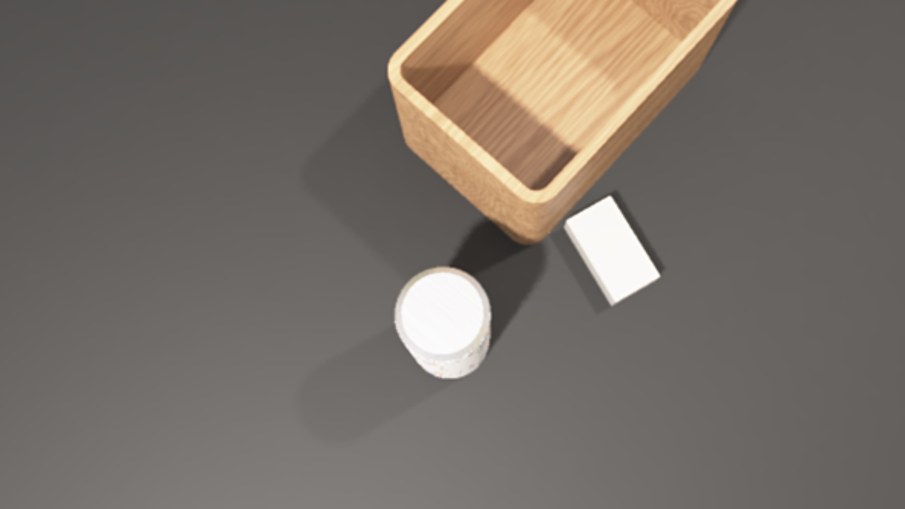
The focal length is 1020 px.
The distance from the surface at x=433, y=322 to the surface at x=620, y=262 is 0.173 meters.
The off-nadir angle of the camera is 11°.
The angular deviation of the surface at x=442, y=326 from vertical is 90°.
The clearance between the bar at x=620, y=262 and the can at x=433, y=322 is 0.081 meters.
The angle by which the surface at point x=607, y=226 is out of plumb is 90°.
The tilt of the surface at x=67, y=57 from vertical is 90°.
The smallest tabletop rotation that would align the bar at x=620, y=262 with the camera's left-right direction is 60°.
